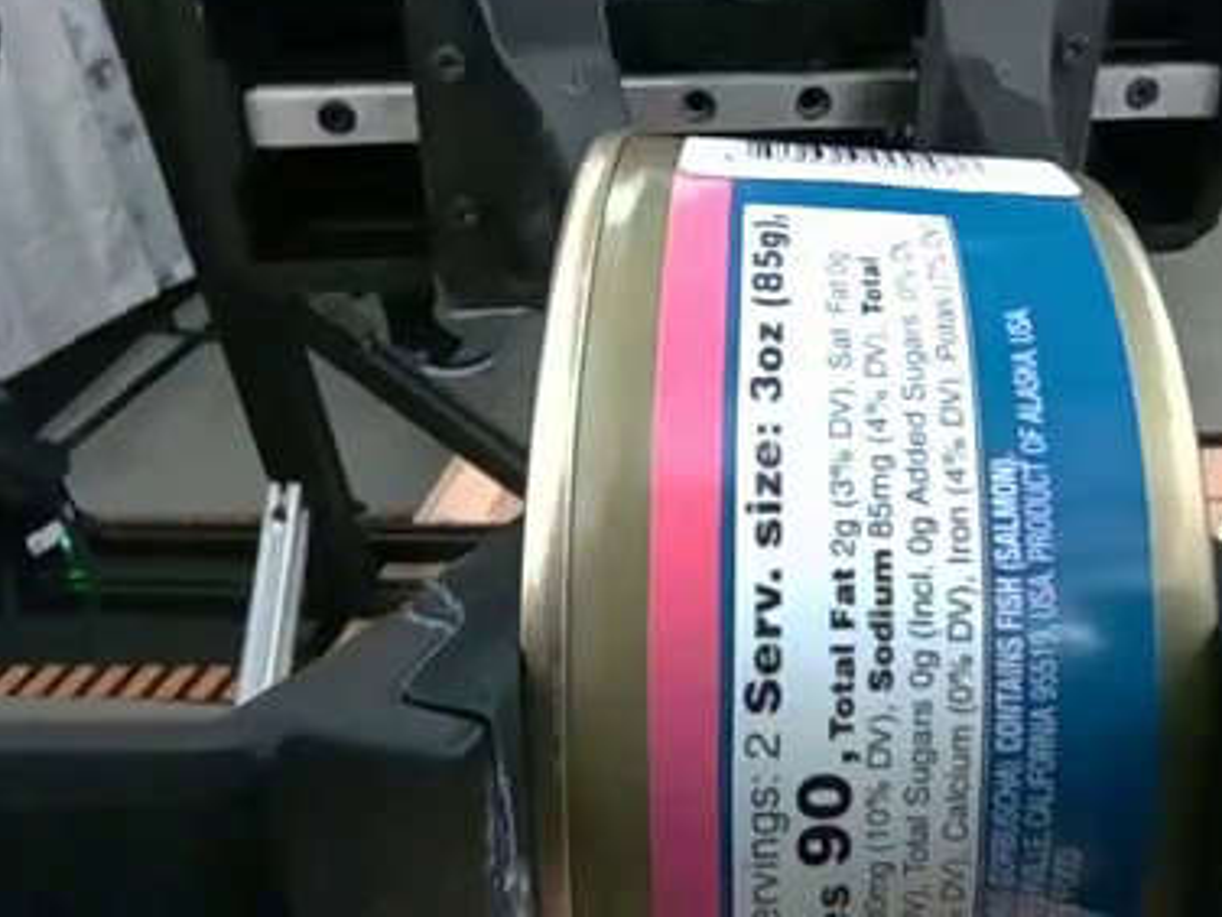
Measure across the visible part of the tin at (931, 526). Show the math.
Physical span ~ 4.5 cm
Endpoints: (528, 526), (1204, 526)
Span in pixels = 1204 - 528 = 676 px
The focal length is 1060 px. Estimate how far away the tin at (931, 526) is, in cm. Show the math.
Depth = focal length * physical span / span in pixels = 1060 * 4.5 / 676 = 7.1 cm
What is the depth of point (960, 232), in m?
0.080
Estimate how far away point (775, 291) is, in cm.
7.6
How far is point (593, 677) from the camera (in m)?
0.066
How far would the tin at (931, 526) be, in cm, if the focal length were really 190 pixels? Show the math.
Depth = focal length * physical span / span in pixels = 190 * 4.5 / 676 = 1.3 cm
